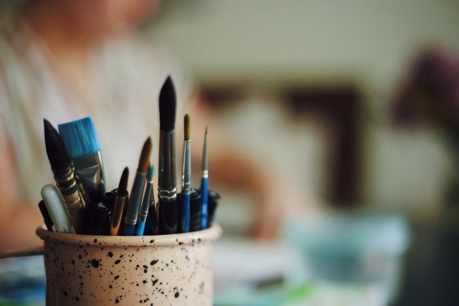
**How far is the paintbrush at column 167, row 161 from the brush tip at column 167, row 106?**
1.0 inches

**What's the length of the vector from the cup rim at column 131, row 240 to the blue bristle brush at column 85, row 156?**
1.9 inches

**Give me the depth of the blue bristle brush at column 85, row 156.**
11.1 inches

**Length of the straight line joining the metal ferrule at column 167, row 167 and point column 201, row 244?**
1.8 inches

**Give the depth of the paintbrush at column 167, row 161 relative to the camera.**
10.7 inches

**From the viewpoint of this shot, is the white pen under 25 inches away?**
yes

**Range to point column 171, row 178?**
10.8 inches

**Estimate how far from the lens the brush tip at column 167, row 106 is.**
10.6 inches

